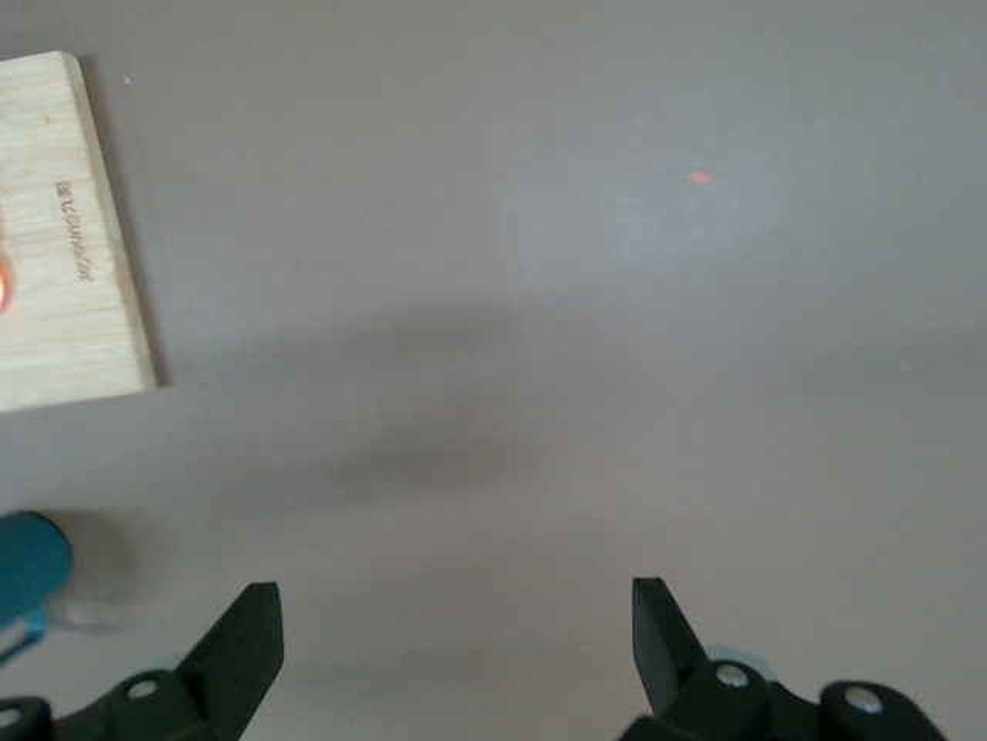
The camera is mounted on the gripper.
(1) how much to nudge the hand left or right for the cup at pixel column 28, row 562
Answer in cm. Answer in JSON. Positive means right.
Solution: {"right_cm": -33.8}
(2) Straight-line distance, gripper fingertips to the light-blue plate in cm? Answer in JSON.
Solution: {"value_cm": null}
